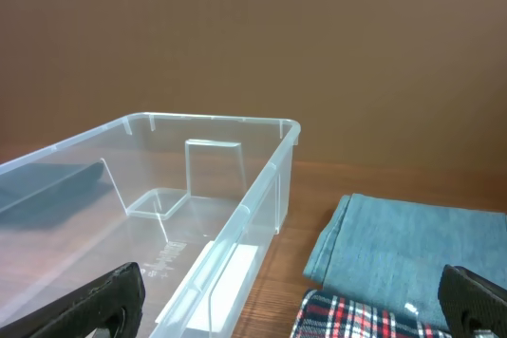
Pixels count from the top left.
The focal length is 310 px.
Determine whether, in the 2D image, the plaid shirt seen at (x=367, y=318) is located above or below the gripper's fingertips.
The plaid shirt seen at (x=367, y=318) appears below the gripper's fingertips in the 2D image.

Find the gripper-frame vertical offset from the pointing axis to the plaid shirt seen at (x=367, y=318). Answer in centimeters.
Move the gripper 14 cm down.

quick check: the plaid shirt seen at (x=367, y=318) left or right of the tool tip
It's right for the plaid shirt seen at (x=367, y=318).

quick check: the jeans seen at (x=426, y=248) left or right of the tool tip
It's right for the jeans seen at (x=426, y=248).

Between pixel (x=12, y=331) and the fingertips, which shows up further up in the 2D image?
The fingertips are further up in the 2D image.

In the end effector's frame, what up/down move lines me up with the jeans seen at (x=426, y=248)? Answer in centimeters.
It's 15 cm down in the gripper's frame.

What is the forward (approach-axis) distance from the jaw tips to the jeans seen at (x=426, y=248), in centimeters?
The jeans seen at (x=426, y=248): 19 cm.

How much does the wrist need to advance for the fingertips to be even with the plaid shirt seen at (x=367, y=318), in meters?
About 0.10 m, forward only.

